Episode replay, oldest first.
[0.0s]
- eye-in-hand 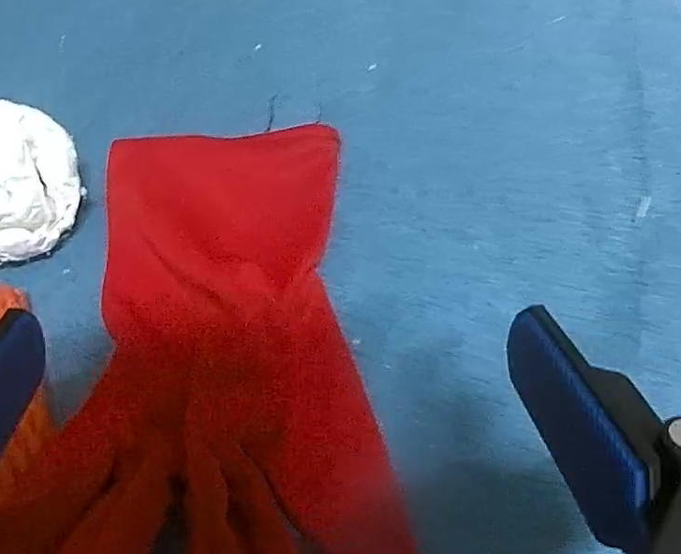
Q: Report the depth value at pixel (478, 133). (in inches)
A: roughly 8 inches
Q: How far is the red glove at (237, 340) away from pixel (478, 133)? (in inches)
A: roughly 5 inches
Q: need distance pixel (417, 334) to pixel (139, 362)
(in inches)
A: roughly 3 inches
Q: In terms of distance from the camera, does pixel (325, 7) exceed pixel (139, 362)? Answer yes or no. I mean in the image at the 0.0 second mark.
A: yes
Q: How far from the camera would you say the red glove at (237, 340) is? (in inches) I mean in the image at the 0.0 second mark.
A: roughly 6 inches
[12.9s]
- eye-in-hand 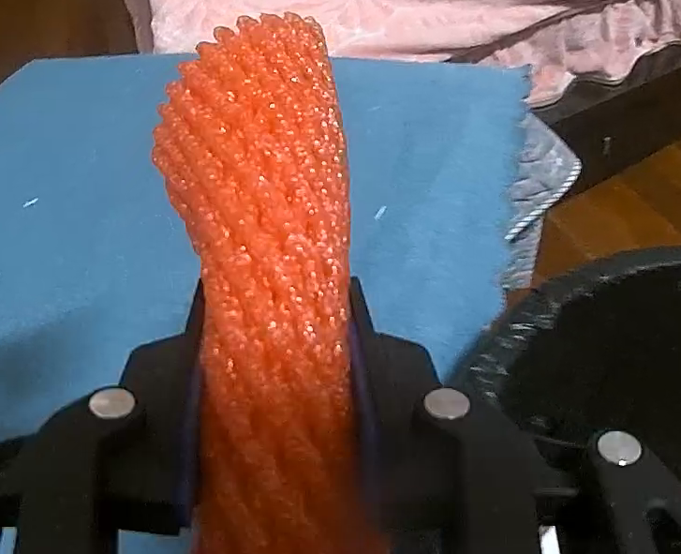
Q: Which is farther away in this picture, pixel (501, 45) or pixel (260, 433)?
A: pixel (501, 45)
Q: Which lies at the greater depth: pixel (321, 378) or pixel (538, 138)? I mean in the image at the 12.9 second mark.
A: pixel (538, 138)
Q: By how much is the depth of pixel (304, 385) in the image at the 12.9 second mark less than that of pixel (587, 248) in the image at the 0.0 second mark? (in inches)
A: 3 inches
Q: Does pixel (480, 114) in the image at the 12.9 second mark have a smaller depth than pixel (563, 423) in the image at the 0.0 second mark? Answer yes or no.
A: no
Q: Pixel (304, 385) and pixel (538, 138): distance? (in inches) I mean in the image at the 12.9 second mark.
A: roughly 20 inches
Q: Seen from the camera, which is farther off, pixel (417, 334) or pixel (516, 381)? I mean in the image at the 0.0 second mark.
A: pixel (417, 334)
